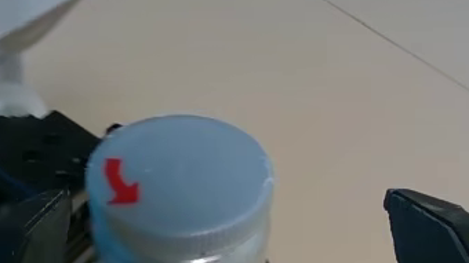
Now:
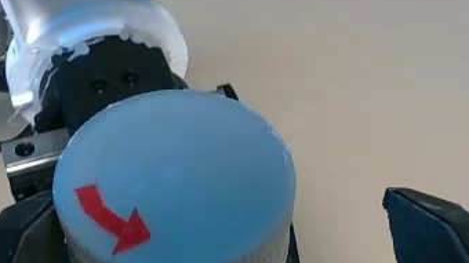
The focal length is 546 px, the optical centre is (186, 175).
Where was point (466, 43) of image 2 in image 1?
[292, 80]
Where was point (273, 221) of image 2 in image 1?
moved
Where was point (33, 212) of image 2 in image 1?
on the gripper
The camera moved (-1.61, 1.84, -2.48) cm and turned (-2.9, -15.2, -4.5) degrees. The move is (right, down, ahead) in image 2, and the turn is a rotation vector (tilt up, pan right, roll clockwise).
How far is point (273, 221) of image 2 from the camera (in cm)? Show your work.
In image 1: it moved, so can't triangulate
Estimated depth ≈ 11.7 cm
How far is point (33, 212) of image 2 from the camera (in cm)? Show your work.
In image 1: it moves with the camera, so can't triangulate
Estimated depth ≈ 11.3 cm
